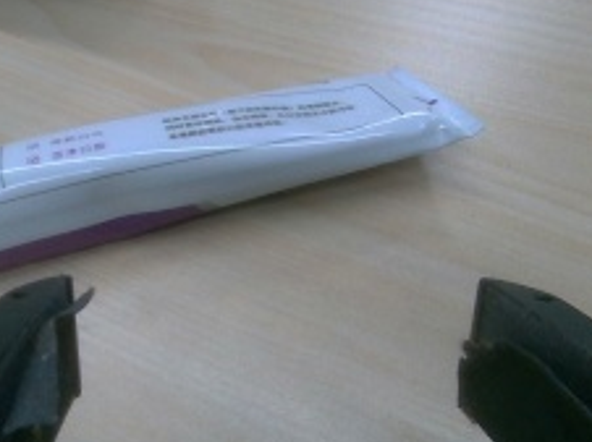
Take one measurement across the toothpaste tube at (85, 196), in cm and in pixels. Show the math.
Actual size ≈ 3.0 cm
Opposite edges: (69, 128), (96, 238)
Apparent size = sqrt((96 - 69)^2 + (238 - 128)^2) = 113 px
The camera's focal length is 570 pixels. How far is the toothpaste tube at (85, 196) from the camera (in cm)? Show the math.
Distance from the camera = focal length * actual size / apparent size = 570 * 3.0 / 113 = 15.1 cm
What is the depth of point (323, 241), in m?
0.157
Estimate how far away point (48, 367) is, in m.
0.084
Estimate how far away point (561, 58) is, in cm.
18.8
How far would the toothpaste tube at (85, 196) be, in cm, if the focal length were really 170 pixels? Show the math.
Distance from the camera = focal length * actual size / apparent size = 170 * 3.0 / 113 = 4.5 cm
